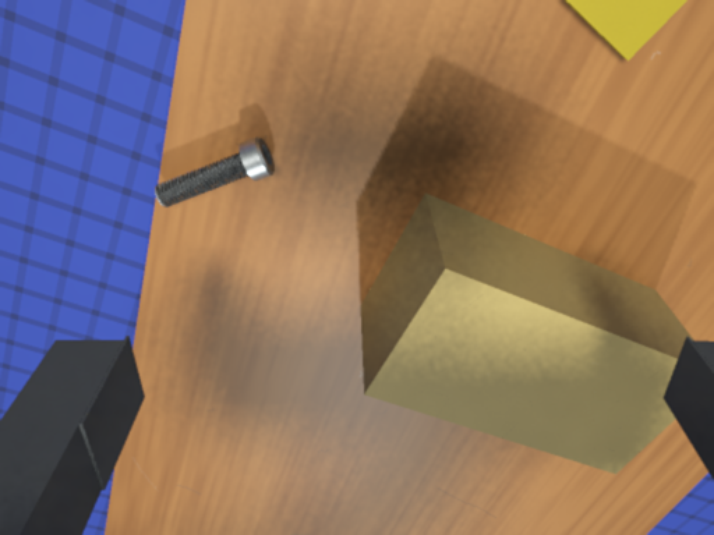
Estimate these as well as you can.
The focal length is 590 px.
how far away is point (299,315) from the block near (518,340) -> Approximately 0.085 metres.
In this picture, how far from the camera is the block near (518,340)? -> Approximately 0.170 metres.
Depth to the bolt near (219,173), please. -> Approximately 0.177 metres.
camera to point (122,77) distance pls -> Approximately 0.173 metres.
